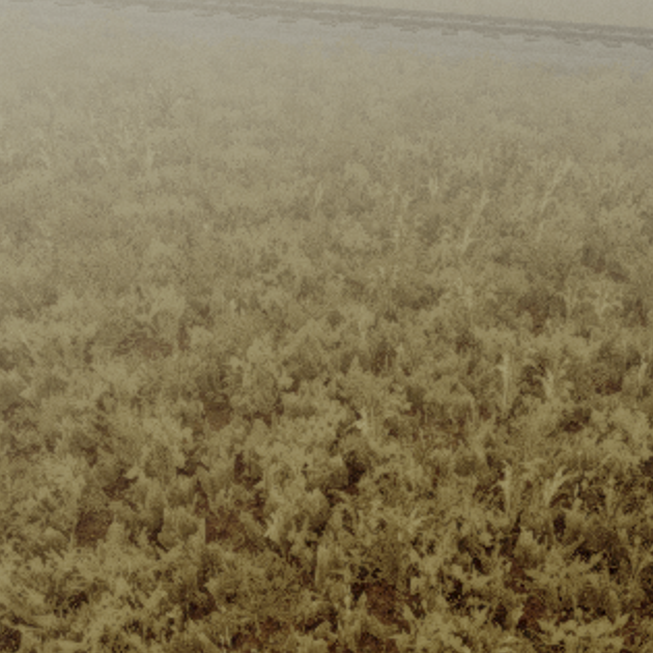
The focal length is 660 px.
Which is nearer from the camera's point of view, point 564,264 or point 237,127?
point 564,264

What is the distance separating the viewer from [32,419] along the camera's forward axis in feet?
20.5

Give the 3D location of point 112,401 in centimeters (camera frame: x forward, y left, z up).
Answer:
(589, 171, -64)

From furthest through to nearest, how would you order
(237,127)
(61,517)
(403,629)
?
(237,127) > (61,517) > (403,629)

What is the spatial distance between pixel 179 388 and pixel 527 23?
55.8 ft

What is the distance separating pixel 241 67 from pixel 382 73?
320cm

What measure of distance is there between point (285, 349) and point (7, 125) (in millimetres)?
8163

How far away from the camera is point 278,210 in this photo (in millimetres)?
9143

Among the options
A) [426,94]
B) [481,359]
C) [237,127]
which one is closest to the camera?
[481,359]

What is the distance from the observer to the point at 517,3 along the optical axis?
23241 millimetres

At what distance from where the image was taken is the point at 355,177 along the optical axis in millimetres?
9720

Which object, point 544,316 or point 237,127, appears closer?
point 544,316

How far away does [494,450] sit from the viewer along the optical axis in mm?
5250

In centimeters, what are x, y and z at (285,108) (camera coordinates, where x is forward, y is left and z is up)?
(1229, 62, 384)

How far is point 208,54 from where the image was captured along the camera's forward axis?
666 inches

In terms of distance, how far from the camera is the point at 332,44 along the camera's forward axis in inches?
678

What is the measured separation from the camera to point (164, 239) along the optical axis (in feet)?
27.5

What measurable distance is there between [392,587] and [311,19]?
17493 mm

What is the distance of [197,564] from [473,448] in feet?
7.25

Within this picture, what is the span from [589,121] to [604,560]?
9.69 metres

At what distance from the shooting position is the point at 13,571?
4.51m

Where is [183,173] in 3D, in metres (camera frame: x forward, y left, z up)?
(9.92, 1.90, 2.13)

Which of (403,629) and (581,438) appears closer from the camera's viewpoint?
(403,629)
